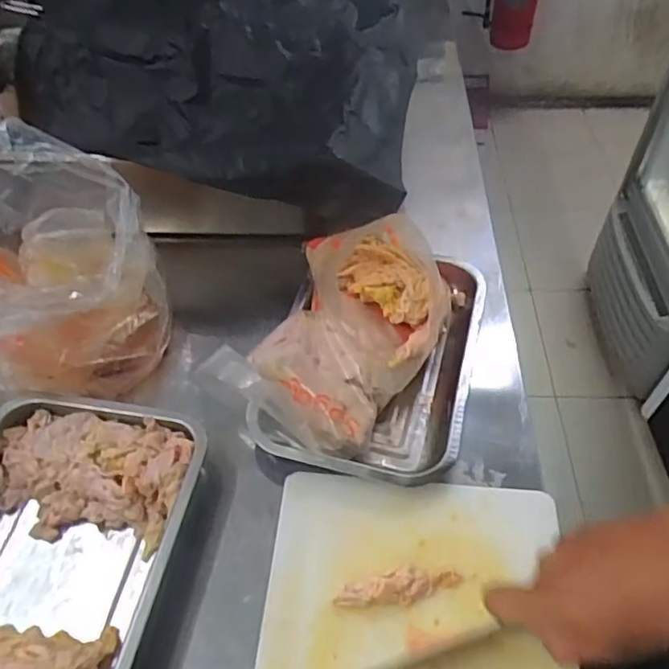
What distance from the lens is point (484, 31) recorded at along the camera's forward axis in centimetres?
217.3

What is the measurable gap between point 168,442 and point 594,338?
1.536 metres

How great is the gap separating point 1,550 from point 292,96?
2.064 ft

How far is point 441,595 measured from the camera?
48.7 cm

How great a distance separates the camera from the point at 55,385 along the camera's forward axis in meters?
0.571

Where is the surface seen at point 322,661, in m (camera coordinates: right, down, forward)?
(-0.009, 0.252, 0.458)

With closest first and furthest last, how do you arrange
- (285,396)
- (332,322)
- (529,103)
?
(285,396) < (332,322) < (529,103)

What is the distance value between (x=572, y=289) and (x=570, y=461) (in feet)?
1.968

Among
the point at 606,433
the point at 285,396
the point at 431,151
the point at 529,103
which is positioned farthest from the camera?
the point at 529,103

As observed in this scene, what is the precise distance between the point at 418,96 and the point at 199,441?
0.732 m

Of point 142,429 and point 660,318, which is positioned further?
point 660,318

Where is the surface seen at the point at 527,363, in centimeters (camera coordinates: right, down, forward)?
(55.7, 8.3, 171.5)

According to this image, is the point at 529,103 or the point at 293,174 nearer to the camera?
the point at 293,174

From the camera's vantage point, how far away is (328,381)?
0.581m

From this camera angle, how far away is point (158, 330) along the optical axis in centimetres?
61.6

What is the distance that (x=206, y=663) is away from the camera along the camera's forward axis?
47.5 cm

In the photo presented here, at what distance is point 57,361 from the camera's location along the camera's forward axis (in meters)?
0.569

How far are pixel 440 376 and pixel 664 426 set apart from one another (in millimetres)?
1034

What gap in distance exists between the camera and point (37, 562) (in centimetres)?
52.5

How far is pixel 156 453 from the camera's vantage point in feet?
1.808

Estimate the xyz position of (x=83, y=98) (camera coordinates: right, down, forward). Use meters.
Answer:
(-0.367, -0.345, 0.866)

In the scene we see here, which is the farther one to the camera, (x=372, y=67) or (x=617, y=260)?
(x=617, y=260)

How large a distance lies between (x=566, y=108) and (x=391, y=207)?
217.0cm
